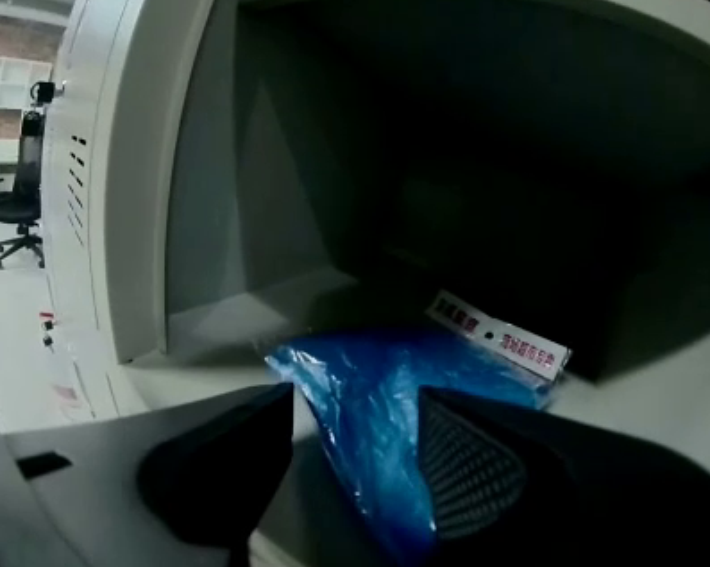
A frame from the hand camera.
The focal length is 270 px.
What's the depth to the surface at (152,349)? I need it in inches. Estimated at 4.8 inches.
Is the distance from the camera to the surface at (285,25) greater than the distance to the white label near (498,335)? No.
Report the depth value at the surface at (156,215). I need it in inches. Roughly 3.8 inches.
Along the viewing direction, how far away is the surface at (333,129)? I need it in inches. Its depth is about 8.6 inches.
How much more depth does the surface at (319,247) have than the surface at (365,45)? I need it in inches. Roughly 5.3 inches.
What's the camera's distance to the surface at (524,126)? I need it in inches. Roughly 7.6 inches.
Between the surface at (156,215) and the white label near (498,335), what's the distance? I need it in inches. approx 9.3 inches
